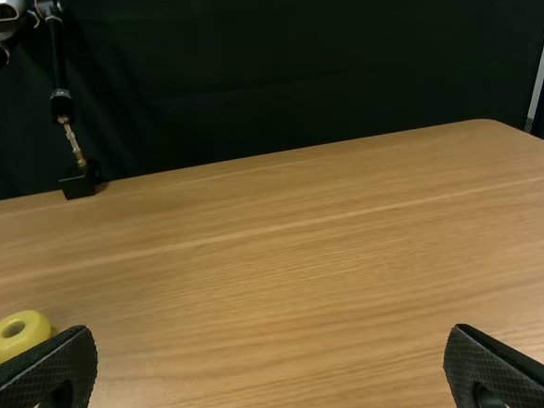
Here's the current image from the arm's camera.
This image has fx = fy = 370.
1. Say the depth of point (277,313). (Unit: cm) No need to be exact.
31 centimeters or so.
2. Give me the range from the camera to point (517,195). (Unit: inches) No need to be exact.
The depth is 17 inches.
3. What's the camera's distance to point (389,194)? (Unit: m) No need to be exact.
About 0.46 meters from the camera.
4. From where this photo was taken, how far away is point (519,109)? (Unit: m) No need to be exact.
0.78 meters, roughly.
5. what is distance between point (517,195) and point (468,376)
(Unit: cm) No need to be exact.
Just about 42 centimeters.
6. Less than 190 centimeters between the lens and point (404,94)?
Yes
